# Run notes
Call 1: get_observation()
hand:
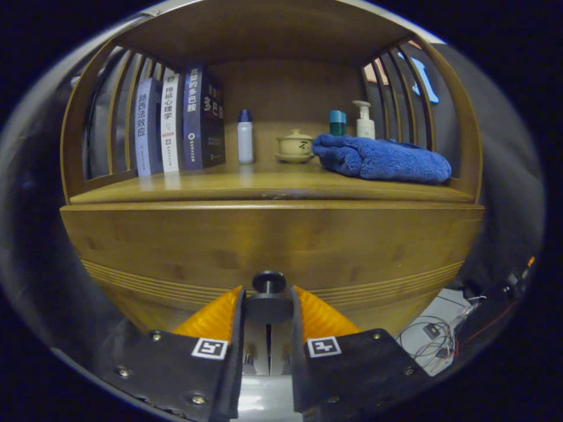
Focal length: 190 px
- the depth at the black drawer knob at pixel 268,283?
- 13.5 cm.
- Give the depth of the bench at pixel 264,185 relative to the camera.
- 14.2 cm.
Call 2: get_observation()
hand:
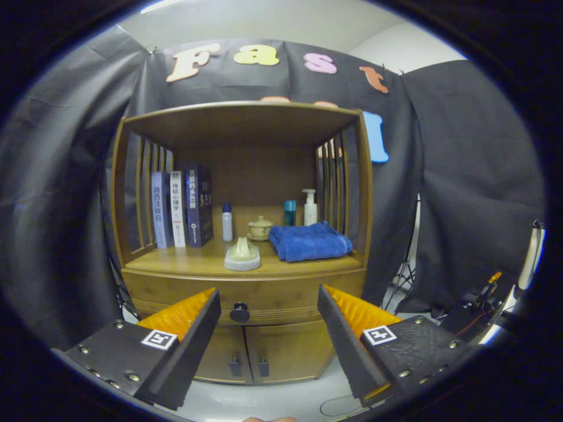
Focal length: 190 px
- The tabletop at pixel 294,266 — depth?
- 37.7 cm.
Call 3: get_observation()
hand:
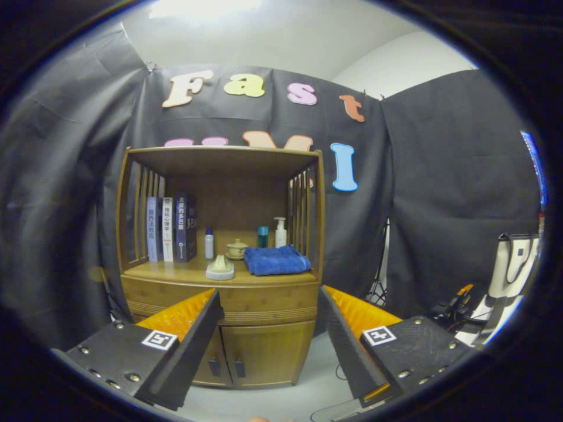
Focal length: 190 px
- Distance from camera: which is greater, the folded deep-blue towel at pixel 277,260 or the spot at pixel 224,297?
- The folded deep-blue towel at pixel 277,260.
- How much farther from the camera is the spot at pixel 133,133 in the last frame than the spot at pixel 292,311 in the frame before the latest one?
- 37.1 cm.
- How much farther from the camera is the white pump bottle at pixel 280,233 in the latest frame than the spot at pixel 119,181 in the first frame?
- 48.8 cm.
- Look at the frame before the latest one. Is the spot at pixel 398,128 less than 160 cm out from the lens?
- Yes.
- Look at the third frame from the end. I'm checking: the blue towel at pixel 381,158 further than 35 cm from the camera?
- No.
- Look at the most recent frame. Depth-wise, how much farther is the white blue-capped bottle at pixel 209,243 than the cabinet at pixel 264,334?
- 25.5 cm.
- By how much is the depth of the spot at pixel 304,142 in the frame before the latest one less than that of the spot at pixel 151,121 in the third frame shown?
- 15.8 cm.
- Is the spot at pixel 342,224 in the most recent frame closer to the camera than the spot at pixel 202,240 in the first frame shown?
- No.
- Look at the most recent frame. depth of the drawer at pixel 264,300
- 41.3 cm.
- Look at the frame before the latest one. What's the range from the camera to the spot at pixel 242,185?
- 67.7 cm.
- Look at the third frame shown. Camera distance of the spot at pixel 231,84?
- 91.5 cm.
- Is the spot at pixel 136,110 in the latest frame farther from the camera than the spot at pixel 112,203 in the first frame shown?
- Yes.
